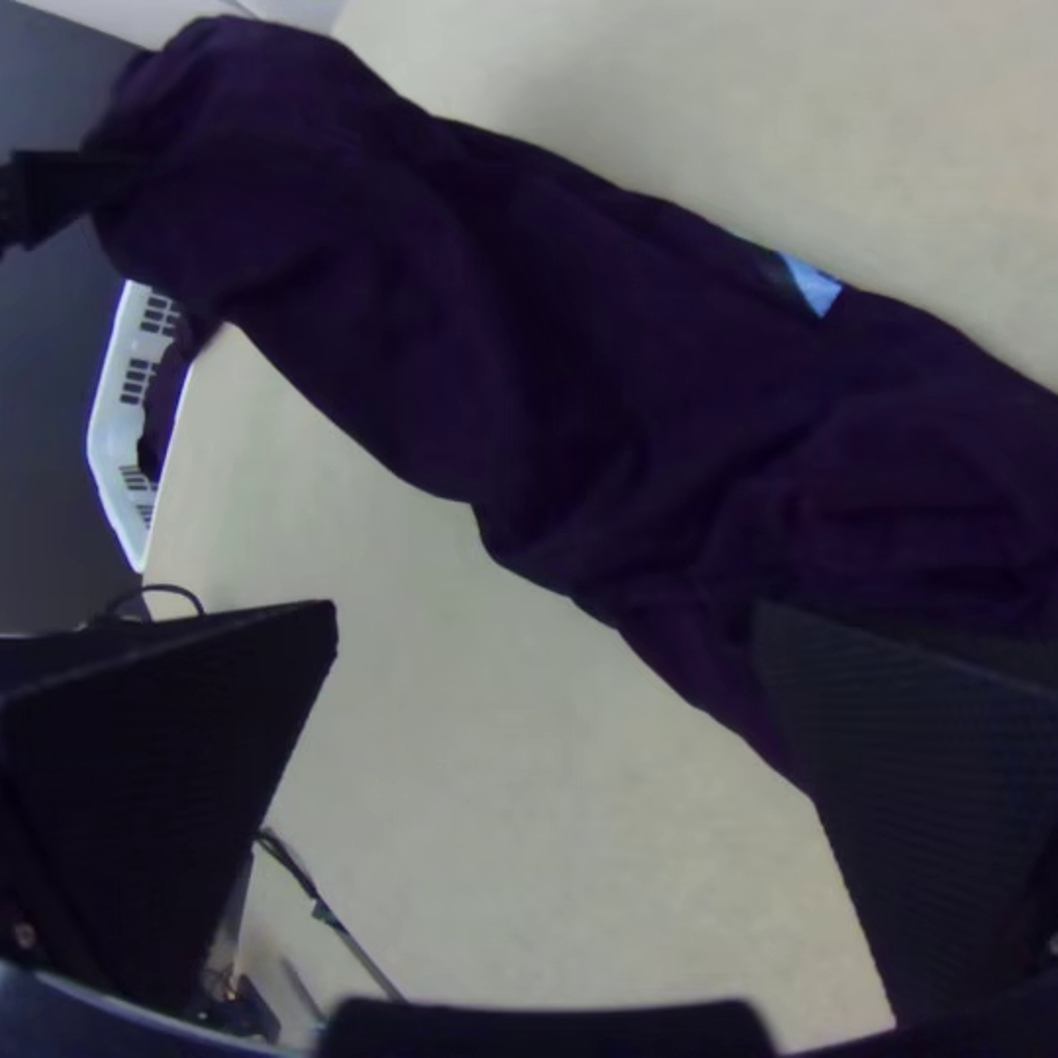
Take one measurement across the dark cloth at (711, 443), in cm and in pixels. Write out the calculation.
Real size ≈ 17.7 cm
Opposite edges: (626, 638), (791, 261)
Apparent size = √((791 − 626)² + (638 − 261)²) = 412 px
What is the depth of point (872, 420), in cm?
22.1
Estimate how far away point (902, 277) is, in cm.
24.1
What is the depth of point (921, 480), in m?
0.21
